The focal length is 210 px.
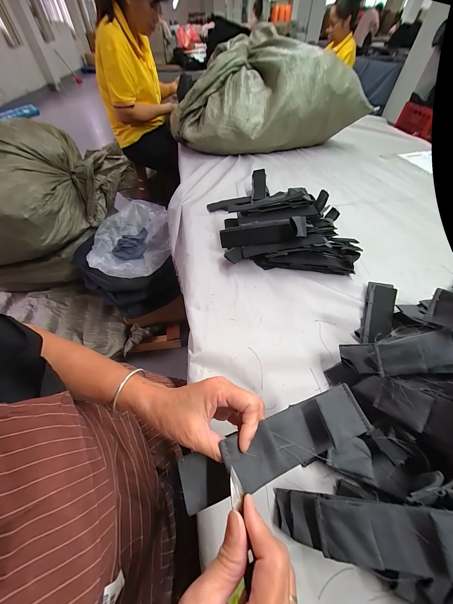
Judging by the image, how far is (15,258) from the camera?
2.886ft

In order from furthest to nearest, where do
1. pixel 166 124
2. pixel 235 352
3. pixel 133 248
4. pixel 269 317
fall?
pixel 166 124, pixel 133 248, pixel 269 317, pixel 235 352

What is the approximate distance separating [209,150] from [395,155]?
0.810 m

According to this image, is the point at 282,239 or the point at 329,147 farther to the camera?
the point at 329,147

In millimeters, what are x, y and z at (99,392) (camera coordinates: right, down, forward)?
(-150, 107, 250)

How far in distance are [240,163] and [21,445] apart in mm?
1006

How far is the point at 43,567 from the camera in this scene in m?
0.143

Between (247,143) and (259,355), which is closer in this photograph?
(259,355)

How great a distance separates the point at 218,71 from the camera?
81.4cm

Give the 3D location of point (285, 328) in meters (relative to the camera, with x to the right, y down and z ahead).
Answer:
(0.116, 0.051, 0.415)

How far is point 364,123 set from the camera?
3.410 ft

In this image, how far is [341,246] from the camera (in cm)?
49.9

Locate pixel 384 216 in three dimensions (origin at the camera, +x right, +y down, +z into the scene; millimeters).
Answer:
(478, -258, 644)

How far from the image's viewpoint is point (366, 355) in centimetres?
32.5

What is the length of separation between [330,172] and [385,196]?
21.9cm

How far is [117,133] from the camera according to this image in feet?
3.886

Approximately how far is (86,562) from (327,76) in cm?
127.5

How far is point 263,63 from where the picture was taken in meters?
0.862

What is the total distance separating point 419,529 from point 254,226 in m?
0.501

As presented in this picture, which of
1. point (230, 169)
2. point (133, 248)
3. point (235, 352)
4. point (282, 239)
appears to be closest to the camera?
point (235, 352)

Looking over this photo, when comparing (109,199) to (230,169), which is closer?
(230,169)

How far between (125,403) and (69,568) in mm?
116

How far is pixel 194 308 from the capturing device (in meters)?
0.439
